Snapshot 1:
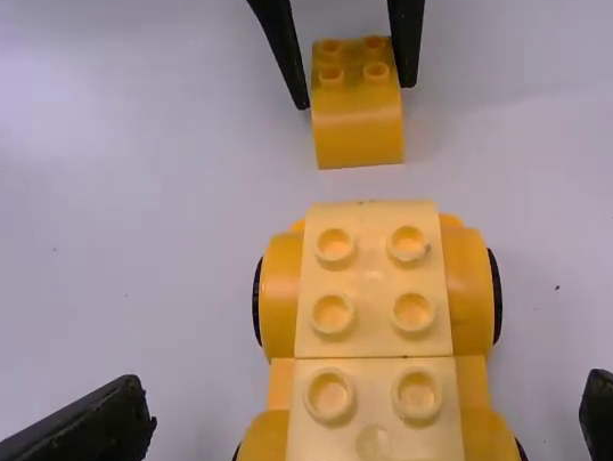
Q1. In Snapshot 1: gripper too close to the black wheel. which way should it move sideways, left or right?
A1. left

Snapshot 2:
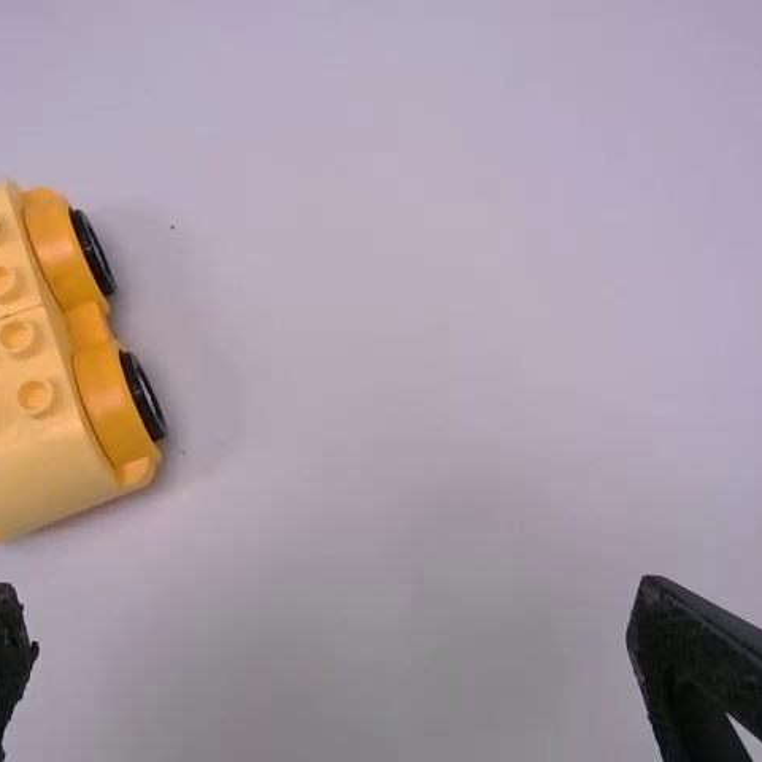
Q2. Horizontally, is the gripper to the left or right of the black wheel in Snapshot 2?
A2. right

